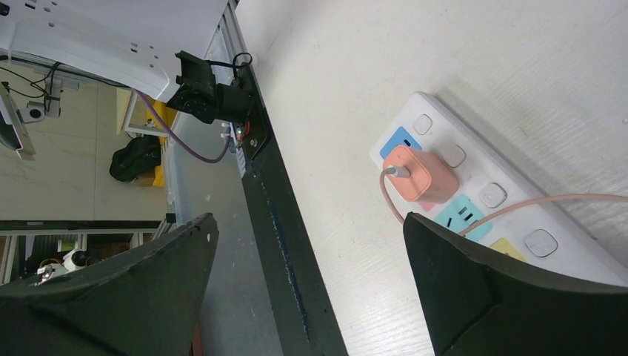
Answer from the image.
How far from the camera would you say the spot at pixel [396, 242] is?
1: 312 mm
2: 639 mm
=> 1
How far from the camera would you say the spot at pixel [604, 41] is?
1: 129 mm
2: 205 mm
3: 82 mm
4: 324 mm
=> 2
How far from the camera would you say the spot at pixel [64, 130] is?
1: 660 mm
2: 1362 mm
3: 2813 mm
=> 3
